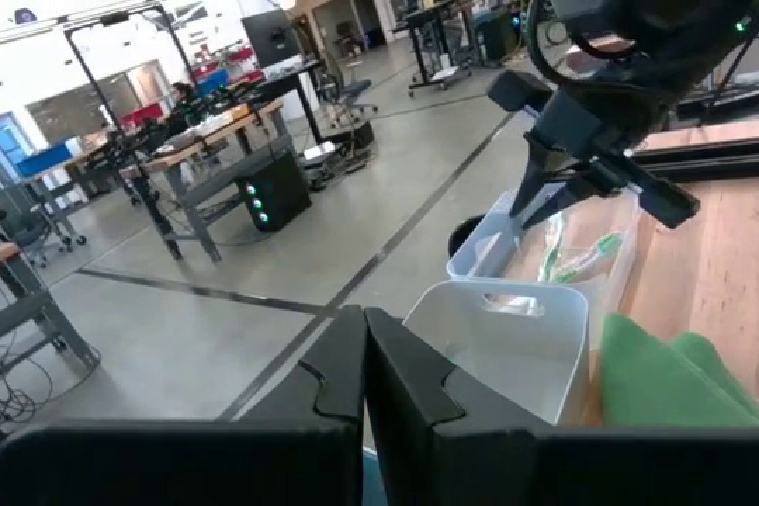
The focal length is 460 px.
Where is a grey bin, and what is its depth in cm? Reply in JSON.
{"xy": [517, 349], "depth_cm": 41.6}
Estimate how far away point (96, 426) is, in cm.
3.5
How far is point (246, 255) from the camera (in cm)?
344.2
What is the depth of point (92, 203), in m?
6.502
